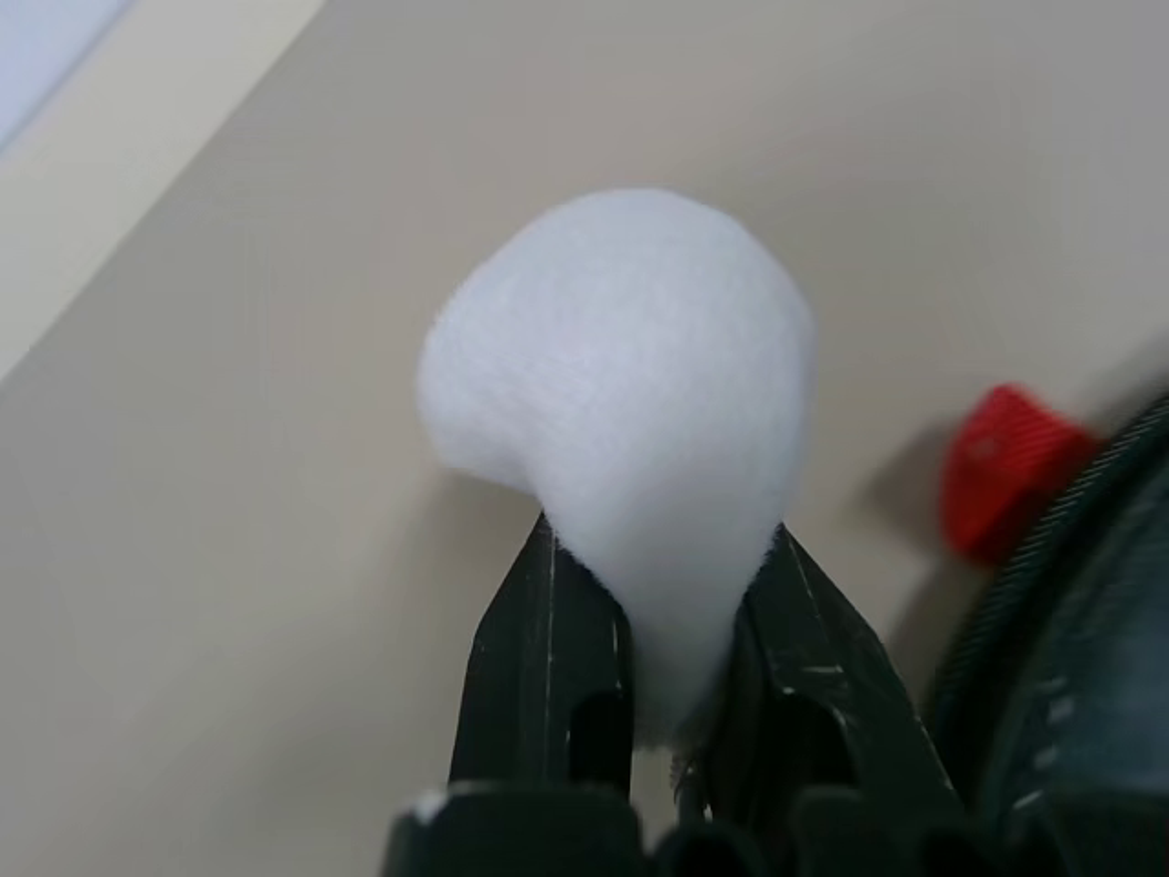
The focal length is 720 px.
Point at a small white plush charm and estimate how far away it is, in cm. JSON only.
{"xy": [614, 369], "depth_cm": 6.5}
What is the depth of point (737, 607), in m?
0.066
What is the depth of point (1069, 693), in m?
0.093
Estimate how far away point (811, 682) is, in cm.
6.1
